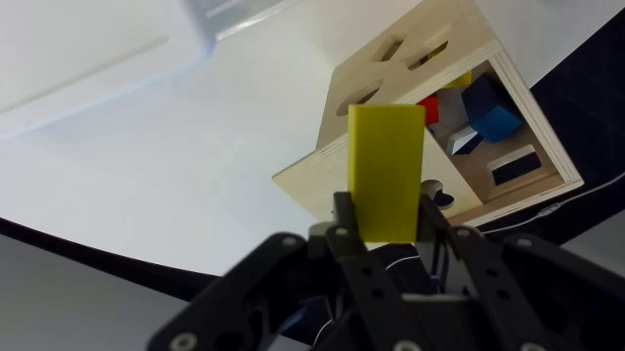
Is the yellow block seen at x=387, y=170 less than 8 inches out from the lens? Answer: Yes.
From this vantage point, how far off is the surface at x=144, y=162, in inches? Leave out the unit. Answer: 19.8
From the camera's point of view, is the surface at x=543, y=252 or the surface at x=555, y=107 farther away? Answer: surface at x=555, y=107
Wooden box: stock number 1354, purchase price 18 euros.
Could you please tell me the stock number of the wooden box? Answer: 1354
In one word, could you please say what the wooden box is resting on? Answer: Table
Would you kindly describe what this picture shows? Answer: A black gripper holds a yellow rectangular block above a white table, near an open wooden shape-sorter box with coloured blocks inside.
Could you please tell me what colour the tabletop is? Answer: White
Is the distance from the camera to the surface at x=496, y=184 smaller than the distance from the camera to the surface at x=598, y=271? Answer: No.
